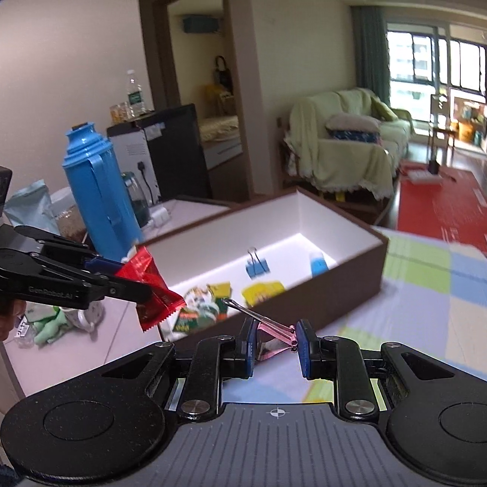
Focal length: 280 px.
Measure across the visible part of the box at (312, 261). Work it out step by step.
True size ~ 35.3 cm
Edge pixels: (186, 226), (381, 281)
Size in pixels = sqrt((381 - 186)**2 + (281 - 226)**2) = 203 px
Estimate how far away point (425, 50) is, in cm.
321.2
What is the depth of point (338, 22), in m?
2.707
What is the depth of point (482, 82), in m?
3.326
